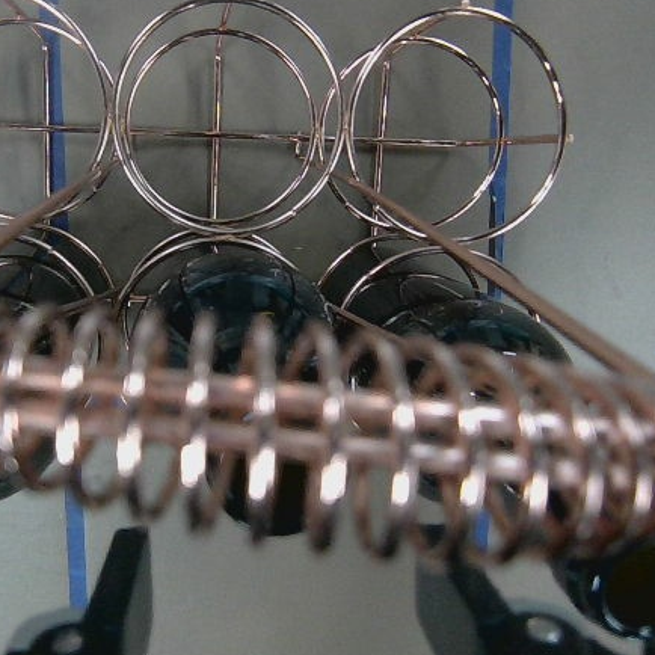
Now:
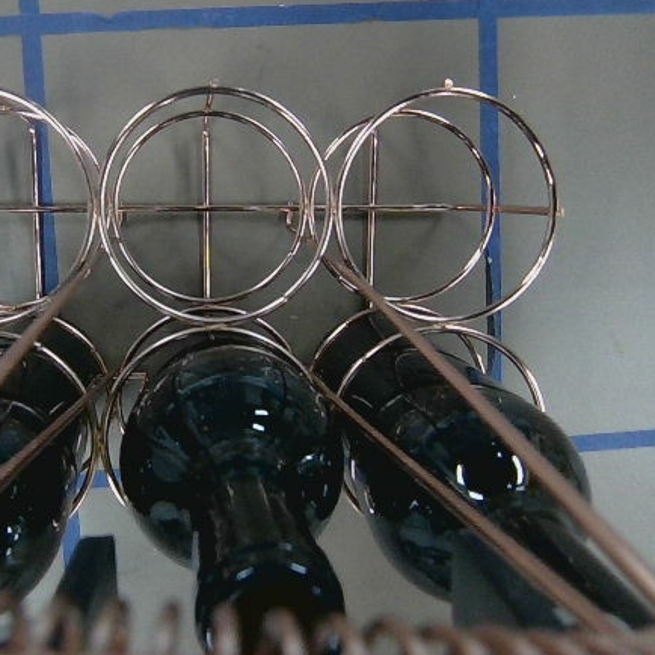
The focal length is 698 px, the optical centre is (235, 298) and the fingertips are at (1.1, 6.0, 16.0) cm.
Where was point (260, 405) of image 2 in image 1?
[268, 305]
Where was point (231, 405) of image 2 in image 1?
[239, 304]
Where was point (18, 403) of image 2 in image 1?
[27, 304]
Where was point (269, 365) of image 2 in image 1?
[278, 268]
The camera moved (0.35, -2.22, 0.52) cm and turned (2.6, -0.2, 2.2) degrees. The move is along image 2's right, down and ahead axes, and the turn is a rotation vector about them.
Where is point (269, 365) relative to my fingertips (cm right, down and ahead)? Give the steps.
Same point in image 1: (278, 268)
Lens distortion: small
Corrected for the turn = (278, 268) rotated by (-2.6, 0.2, -2.2) degrees = (280, 298)
Parallax in y = 298 − 365 = -67 px
Pixels from centre = 298 − 298 = 0 px
Depth = (focal length × move down − pixels from centre × move ahead) ÷ parallax = (698 × (-2.22) − 0 × 0.52) ÷ (-67) = (-1549.56 − 0) ÷ (-67) = -1549.56 ÷ (-67) = 23.1 cm
Right of the camera = (x − centre x) × depth ÷ focal length = (269 − 235) × 23.1 ÷ 698 = 1.1 cm
Down from the camera = (y − centre y) × depth ÷ focal length = (365 − 298) × 23.1 ÷ 698 = 2.2 cm
From the fingertips = (right, down, depth) − fingertips = (1.1, 2.2, 23.1) − (1.1, 6.0, 16.0) = (0.0, -3.8, 7.1) cm
Between the fingers? no
